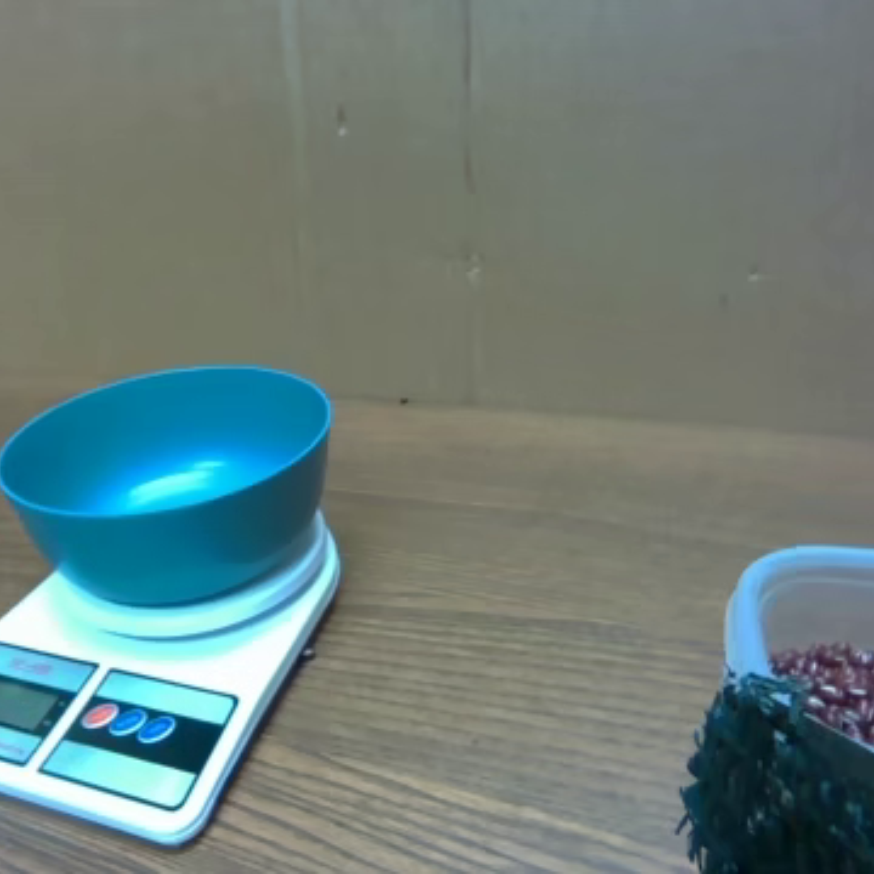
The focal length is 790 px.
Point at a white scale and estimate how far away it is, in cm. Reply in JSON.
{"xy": [105, 695], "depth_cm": 34.8}
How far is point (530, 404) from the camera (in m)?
0.630
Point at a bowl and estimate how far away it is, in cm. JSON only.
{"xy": [161, 474], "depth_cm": 47.2}
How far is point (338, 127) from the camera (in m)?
0.600
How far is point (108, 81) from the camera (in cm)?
66.0
